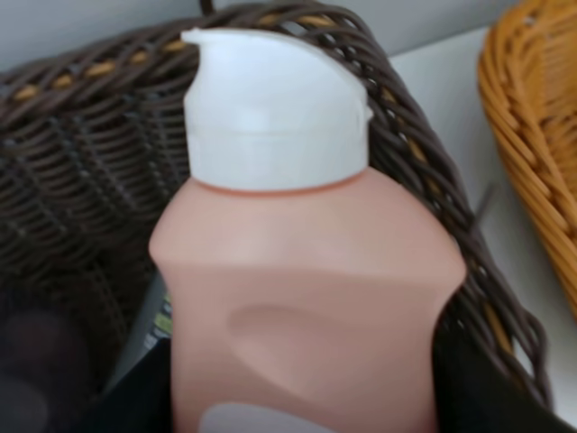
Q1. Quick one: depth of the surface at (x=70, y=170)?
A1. 20.0 centimeters.

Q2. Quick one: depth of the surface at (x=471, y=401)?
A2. 9.5 centimeters.

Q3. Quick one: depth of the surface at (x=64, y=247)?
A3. 22.9 centimeters.

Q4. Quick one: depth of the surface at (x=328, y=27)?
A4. 17.0 centimeters.

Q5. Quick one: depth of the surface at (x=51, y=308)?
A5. 23.0 centimeters.

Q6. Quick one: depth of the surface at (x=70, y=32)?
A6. 26.8 centimeters.

